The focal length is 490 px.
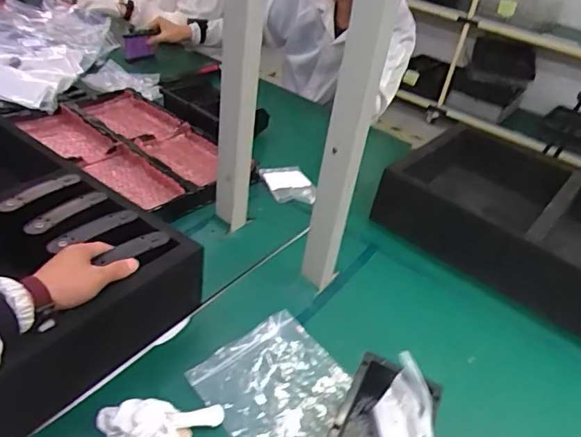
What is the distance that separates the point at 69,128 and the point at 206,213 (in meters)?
0.490

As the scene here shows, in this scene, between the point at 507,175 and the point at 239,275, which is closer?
the point at 239,275

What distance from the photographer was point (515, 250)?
2.702 ft

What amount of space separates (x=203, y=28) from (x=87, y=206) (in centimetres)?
128.7

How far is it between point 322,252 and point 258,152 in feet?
3.021

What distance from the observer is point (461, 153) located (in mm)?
1106

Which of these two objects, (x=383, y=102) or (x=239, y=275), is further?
(x=383, y=102)

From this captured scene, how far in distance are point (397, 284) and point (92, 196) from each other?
514 mm

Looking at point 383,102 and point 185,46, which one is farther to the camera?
point 185,46

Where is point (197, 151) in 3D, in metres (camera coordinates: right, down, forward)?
(-0.226, -0.162, 1.178)

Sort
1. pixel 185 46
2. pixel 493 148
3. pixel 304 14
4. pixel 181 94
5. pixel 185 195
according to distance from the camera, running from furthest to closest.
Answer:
pixel 185 46 → pixel 304 14 → pixel 181 94 → pixel 493 148 → pixel 185 195

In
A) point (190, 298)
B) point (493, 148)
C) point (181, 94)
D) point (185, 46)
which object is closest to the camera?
point (190, 298)

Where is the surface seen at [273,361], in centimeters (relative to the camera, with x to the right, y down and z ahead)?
(-2.3, 19.5, 66.5)

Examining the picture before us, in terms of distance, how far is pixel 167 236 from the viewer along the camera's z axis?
67.8 centimetres

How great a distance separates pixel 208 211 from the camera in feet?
3.070

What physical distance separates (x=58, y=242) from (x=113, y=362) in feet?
0.560

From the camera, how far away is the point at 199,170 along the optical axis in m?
1.082

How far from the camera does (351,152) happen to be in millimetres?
668

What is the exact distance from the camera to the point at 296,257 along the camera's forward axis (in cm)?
85.7

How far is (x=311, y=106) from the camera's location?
1575 mm

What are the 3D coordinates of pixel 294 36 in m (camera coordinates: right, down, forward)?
(0.013, -0.613, 1.642)

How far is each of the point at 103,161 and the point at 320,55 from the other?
77.6cm

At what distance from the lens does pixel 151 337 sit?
2.178ft
